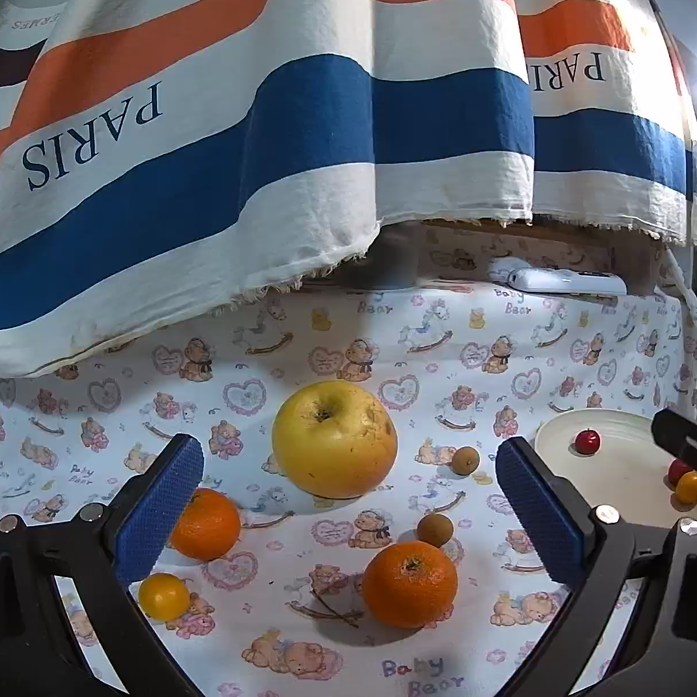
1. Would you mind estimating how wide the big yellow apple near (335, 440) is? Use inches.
About 3.5 in.
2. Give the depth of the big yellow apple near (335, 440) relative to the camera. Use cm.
About 21.5 cm.
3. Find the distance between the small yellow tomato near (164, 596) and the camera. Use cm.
About 12.6 cm.
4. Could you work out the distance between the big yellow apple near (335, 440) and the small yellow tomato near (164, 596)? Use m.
About 0.142 m.
